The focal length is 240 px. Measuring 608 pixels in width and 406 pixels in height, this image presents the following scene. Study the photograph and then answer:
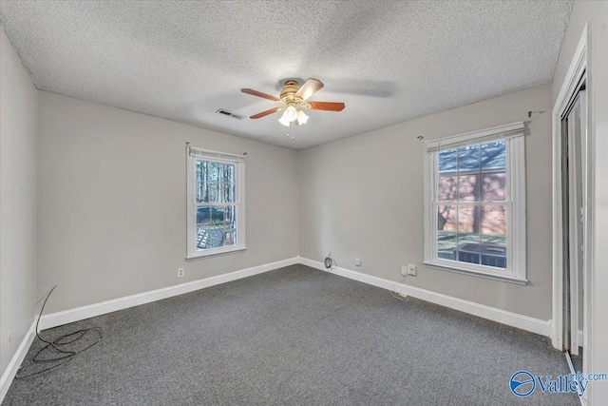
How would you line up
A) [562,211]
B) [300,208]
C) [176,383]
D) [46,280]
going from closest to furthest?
1. [176,383]
2. [562,211]
3. [46,280]
4. [300,208]

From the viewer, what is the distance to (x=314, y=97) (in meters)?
2.64

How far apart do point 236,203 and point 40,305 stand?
8.05 feet

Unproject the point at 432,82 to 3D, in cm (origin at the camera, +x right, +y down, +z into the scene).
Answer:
(122, -114, 230)

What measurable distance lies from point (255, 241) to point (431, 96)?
335cm

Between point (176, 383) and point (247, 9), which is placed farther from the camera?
point (176, 383)

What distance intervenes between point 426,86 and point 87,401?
143 inches

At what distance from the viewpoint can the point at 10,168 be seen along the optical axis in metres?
1.78

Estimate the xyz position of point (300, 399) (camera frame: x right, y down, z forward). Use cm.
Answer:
(-2, 128, 158)

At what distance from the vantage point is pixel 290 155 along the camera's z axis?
4.89 meters

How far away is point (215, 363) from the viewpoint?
193cm

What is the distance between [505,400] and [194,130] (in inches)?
167

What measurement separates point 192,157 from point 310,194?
7.25 feet

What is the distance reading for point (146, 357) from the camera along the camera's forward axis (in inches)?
79.0

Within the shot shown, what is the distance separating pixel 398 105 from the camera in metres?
2.81

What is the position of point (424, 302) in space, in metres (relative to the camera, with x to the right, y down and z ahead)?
(1.52, 1.26, 3.07)

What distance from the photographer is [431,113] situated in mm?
3070

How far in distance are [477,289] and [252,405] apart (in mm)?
2589

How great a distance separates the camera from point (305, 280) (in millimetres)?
3932

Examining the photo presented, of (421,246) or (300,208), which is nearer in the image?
(421,246)

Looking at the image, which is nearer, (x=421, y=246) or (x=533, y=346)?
(x=533, y=346)

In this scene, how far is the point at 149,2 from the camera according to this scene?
4.63 feet

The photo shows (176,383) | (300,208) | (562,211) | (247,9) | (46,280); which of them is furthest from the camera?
(300,208)
